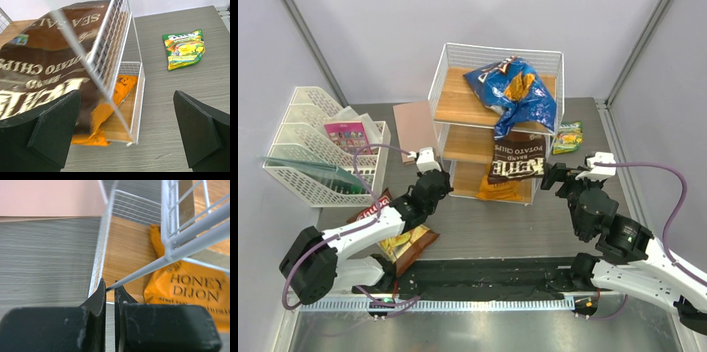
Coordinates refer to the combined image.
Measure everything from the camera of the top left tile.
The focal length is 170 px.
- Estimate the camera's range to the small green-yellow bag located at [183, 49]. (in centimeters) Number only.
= 52
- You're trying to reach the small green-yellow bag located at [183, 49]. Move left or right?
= right
